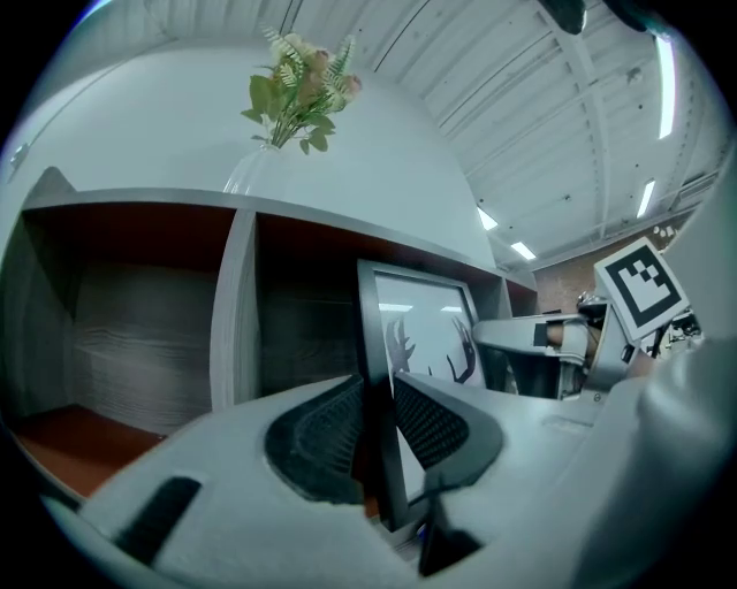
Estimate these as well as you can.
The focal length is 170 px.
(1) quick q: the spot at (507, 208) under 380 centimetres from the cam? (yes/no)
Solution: yes
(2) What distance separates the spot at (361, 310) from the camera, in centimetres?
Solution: 12.5 centimetres
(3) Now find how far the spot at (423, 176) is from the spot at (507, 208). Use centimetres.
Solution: 255.7 centimetres
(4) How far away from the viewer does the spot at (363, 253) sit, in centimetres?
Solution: 14.5 centimetres
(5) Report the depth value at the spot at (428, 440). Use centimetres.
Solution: 7.2 centimetres
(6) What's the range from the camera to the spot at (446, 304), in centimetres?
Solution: 16.3 centimetres
